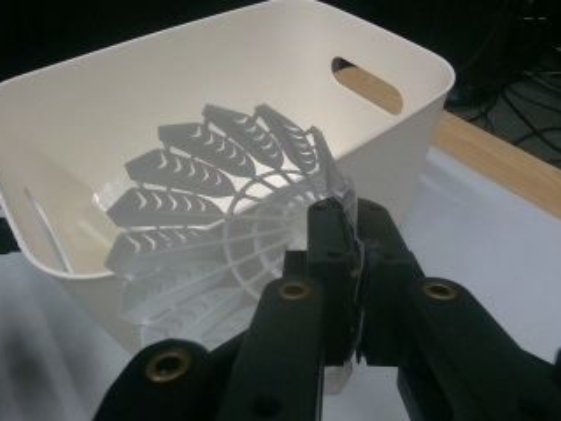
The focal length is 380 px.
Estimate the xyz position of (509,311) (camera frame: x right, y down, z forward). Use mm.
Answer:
(175, 77, 279)

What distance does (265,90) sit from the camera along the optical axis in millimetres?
368

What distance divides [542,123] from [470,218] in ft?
4.555

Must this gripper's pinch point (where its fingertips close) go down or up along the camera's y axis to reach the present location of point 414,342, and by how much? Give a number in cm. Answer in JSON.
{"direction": "down", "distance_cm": 1.8}

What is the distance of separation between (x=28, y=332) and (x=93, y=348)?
55 millimetres

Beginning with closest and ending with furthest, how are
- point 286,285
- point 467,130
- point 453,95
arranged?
point 286,285 → point 467,130 → point 453,95

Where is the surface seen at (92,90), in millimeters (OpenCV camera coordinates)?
(-132, -85, 276)

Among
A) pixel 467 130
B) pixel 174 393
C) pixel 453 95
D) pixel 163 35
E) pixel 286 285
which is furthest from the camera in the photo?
pixel 453 95

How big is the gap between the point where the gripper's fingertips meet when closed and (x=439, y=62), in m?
0.191

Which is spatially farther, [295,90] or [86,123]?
[295,90]

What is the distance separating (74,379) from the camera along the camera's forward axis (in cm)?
26.9

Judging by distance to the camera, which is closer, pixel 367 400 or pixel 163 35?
pixel 367 400

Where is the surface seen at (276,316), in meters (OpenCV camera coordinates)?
(-0.001, 0.019, 0.067)

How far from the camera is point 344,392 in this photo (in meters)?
0.251

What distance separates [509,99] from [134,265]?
5.818 ft

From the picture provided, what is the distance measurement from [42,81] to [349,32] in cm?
22.1

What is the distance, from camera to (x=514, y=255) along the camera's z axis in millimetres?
311

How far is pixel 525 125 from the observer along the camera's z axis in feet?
4.607

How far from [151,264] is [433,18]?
1.427 meters

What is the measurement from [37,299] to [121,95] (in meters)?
0.174

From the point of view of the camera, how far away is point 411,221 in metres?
0.341

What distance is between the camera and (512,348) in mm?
56

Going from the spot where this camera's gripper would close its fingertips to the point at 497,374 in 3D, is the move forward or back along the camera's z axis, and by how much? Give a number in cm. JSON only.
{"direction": "back", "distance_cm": 6.0}

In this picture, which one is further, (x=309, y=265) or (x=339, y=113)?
(x=339, y=113)

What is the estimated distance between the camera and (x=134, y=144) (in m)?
0.319

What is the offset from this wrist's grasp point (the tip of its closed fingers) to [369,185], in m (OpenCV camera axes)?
(0.037, -0.022, 0.115)

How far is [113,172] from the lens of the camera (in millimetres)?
321
